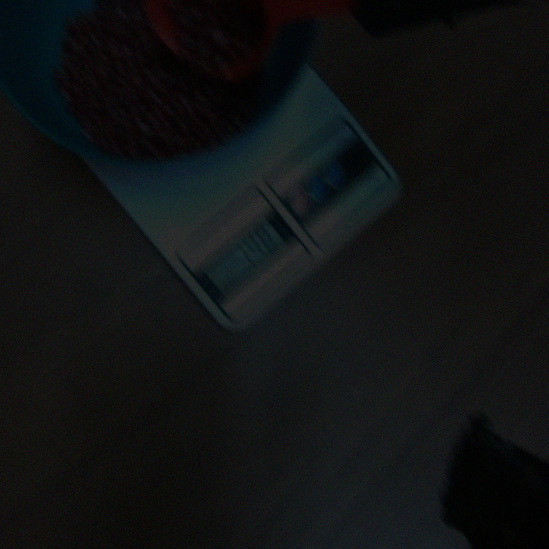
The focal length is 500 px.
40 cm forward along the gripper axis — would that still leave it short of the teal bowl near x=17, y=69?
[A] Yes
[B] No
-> B
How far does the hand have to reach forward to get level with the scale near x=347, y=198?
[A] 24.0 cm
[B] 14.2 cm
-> A
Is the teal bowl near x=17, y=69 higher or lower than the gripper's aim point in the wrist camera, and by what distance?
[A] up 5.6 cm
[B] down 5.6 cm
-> A
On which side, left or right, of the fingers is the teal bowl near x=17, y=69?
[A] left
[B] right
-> A
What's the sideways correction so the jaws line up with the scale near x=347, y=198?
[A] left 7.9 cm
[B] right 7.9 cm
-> B
